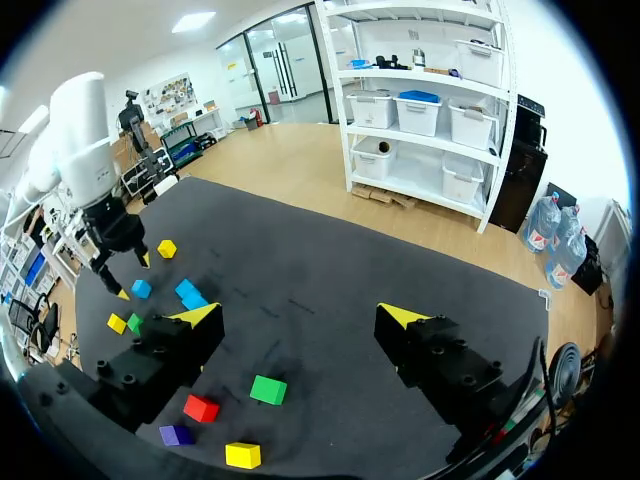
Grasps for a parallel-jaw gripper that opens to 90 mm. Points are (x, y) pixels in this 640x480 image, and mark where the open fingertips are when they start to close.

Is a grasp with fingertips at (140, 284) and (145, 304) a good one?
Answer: Yes

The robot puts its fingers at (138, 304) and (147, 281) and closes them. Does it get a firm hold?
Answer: Yes

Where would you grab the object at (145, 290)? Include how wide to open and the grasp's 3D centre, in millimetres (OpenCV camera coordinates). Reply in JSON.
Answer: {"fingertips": [[137, 302], [151, 281]], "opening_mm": 60, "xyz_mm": [-349, 127, 344]}

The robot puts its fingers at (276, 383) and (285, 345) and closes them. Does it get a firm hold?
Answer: No

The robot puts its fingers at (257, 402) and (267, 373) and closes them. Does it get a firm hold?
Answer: Yes

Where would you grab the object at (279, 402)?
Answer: [[247, 387], [301, 393]]

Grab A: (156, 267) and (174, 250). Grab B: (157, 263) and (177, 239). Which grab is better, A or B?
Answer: B

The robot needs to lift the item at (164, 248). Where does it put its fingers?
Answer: [[161, 260], [178, 243]]

